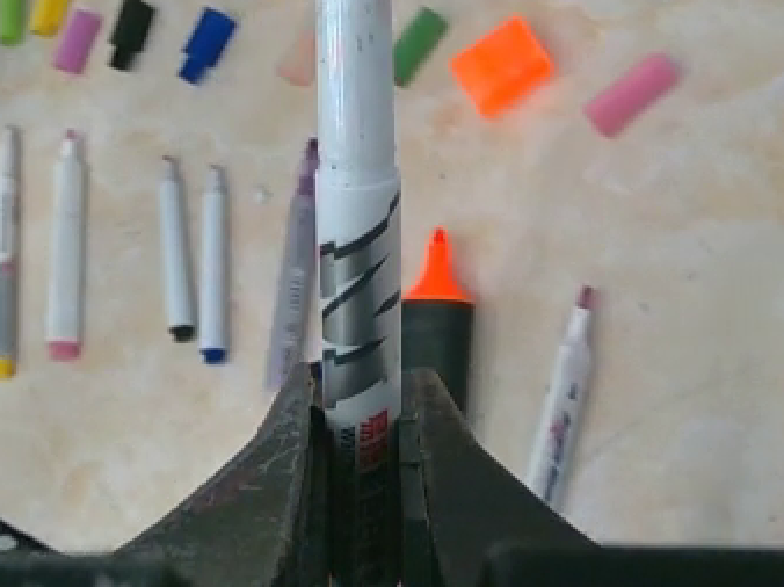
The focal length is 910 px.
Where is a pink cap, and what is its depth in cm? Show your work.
Position in the image: (650, 77)
Edges: (594, 125), (671, 59)
Apparent size = sqrt((671 - 594)^2 + (125 - 59)^2) = 101 px
Real size ≈ 3.3 cm
Depth = focal length * real size / apparent size = 910 * 3.3 / 101 = 29.7 cm
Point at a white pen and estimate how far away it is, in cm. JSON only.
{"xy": [68, 193], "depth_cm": 41.5}
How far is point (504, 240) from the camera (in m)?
0.32
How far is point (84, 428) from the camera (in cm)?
38.5
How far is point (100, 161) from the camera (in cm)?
42.2
